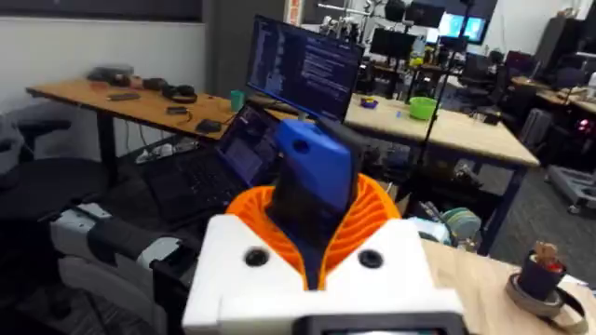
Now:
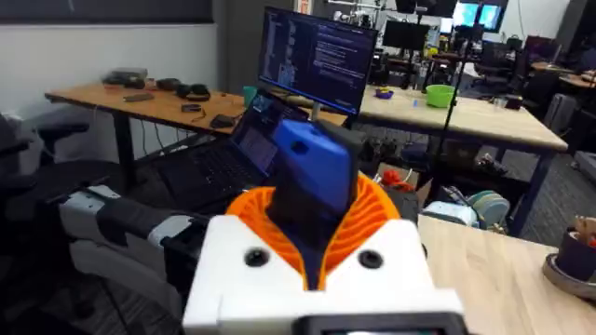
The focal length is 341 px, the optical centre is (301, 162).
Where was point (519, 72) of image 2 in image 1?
[499, 84]
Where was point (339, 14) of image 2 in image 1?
[328, 19]
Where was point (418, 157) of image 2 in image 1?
[399, 165]
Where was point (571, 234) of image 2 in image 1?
[532, 256]
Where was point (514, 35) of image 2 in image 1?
[497, 49]
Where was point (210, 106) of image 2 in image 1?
[197, 109]
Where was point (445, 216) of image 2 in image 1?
[420, 232]
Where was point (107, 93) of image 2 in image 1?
[91, 90]
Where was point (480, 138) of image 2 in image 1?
[458, 151]
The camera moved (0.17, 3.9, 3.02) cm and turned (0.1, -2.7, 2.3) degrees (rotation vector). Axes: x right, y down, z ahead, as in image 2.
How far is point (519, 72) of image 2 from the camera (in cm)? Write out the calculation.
In image 1: (499, 84)
Lens distortion: small
Corrected for the turn = (499, 84) rotated by (-0.1, 2.7, -2.3) degrees = (518, 74)
Disparity in y = 74 - 72 = 2 px, too small to triangulate
Depth ≈ 520.9 cm
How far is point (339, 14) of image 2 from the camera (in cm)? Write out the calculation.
In image 1: (328, 19)
Lens distortion: small
Corrected for the turn = (328, 19) rotated by (-0.1, 2.7, -2.3) degrees = (338, 18)
Disparity in y = 18 - 14 = 4 px, too small to triangulate
Depth ≈ 507.4 cm
